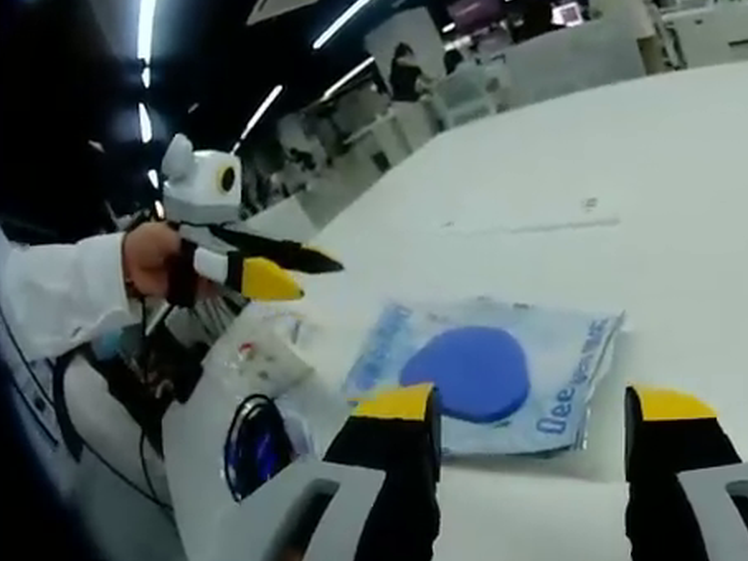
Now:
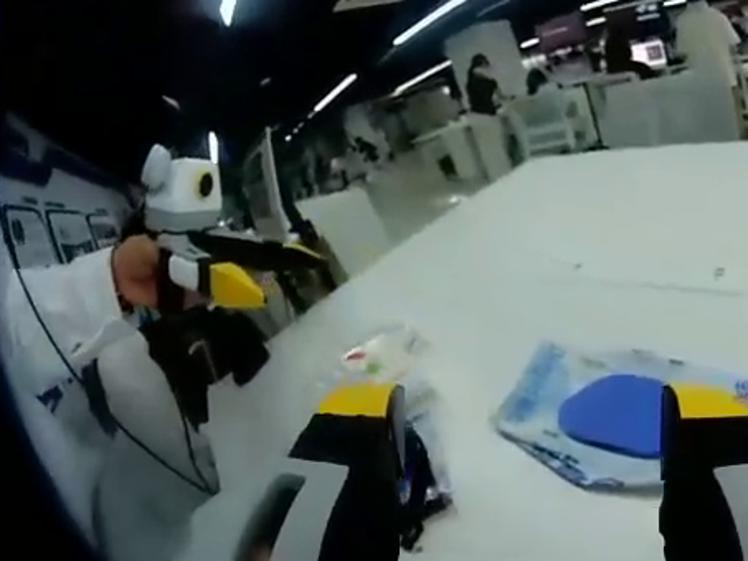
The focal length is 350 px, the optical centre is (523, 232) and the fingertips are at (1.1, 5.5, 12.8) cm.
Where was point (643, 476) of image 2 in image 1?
[477, 442]
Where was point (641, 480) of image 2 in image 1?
[471, 448]
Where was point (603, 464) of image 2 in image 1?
[446, 431]
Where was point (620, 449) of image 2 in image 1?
[457, 413]
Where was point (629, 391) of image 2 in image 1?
[474, 345]
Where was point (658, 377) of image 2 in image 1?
[501, 325]
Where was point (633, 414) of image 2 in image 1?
[479, 372]
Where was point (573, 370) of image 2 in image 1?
[418, 328]
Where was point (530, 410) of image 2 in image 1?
[377, 374]
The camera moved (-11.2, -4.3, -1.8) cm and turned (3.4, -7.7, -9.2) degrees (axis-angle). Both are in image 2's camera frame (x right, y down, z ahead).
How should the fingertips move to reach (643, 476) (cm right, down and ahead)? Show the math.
Same point in image 1: (477, 442)
Lens distortion: too large to triangulate
Depth by eye ≈ 19.0 cm
Right of the camera ≈ 8.3 cm
Down from the camera ≈ 17.1 cm
From the fingertips = (right, down, depth) - fingertips = (8.3, 17.1, 19.0) - (1.1, 5.5, 12.8) = (7.2, 11.6, 6.2) cm
Would the fingertips close on that exact spot? no
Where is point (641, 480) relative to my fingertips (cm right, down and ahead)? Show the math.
Same point in image 1: (471, 448)
Lens distortion: too large to triangulate
Depth by eye ≈ 18.7 cm
Right of the camera ≈ 8.2 cm
Down from the camera ≈ 17.3 cm
From the fingertips = (right, down, depth) - fingertips = (8.2, 17.3, 18.7) - (1.1, 5.5, 12.8) = (7.1, 11.8, 5.9) cm
Would the fingertips close on that exact spot? no
